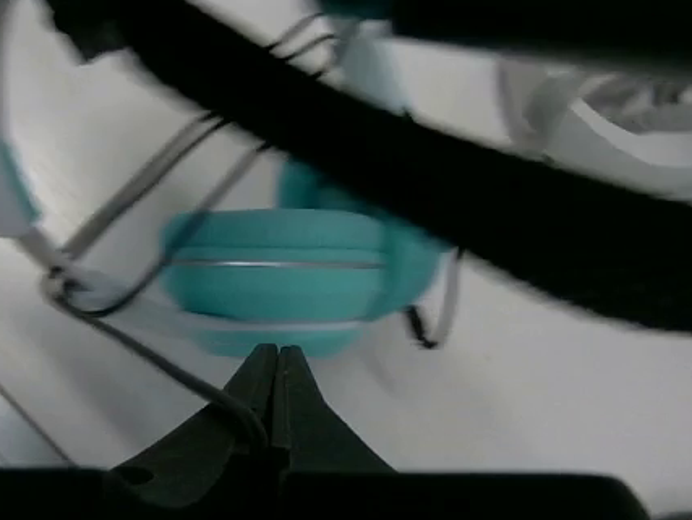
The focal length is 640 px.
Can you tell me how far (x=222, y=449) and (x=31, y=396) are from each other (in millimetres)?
256

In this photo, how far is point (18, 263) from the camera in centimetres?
30.8

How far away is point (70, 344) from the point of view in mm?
306

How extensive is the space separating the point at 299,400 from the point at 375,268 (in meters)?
0.136

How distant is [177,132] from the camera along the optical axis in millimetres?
349

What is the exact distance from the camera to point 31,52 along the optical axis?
1.102 feet

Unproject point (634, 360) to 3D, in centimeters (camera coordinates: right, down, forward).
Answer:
(17.7, 6.2, 40.2)

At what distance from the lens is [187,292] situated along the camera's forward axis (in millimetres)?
217

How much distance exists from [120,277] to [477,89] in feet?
0.823

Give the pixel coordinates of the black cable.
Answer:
(159, 357)

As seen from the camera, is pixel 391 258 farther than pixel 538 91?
No

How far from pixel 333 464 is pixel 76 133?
1.004 ft

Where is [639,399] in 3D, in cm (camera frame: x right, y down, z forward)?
(17.8, 8.5, 39.6)

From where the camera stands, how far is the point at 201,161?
0.350m

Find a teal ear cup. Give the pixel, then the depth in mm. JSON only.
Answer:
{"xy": [297, 279], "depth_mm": 217}

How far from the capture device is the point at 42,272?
0.311 metres

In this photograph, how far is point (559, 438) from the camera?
37.4cm

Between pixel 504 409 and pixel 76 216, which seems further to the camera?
pixel 504 409

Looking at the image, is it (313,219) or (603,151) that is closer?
(313,219)
